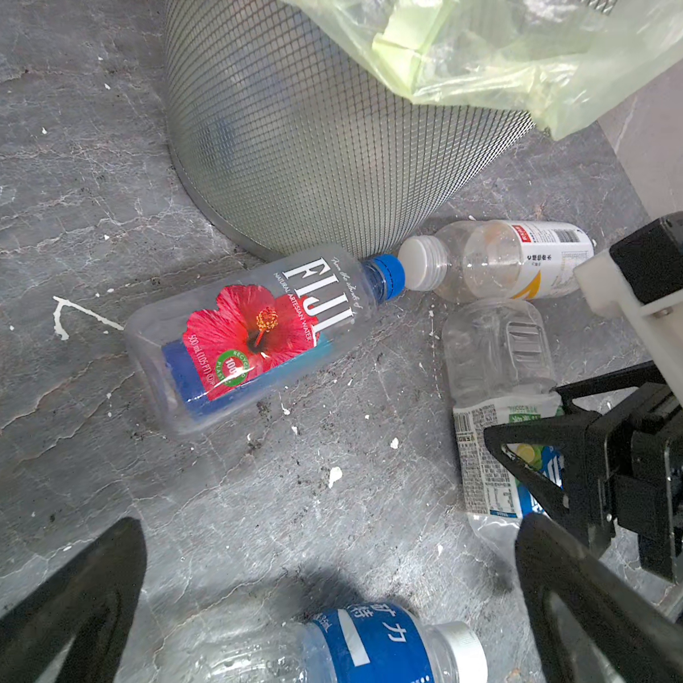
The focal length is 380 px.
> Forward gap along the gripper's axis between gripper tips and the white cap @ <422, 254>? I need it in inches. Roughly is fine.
Approximately 9 in
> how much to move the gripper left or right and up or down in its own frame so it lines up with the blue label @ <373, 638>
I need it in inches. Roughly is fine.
1 in right, then 5 in down
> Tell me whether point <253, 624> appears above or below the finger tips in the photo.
Below
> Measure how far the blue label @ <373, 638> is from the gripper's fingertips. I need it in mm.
Approximately 122 mm
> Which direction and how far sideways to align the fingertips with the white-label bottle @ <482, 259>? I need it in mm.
121 mm right
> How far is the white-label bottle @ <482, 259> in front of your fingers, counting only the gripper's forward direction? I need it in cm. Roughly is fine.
Approximately 24 cm
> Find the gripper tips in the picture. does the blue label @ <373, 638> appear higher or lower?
Lower
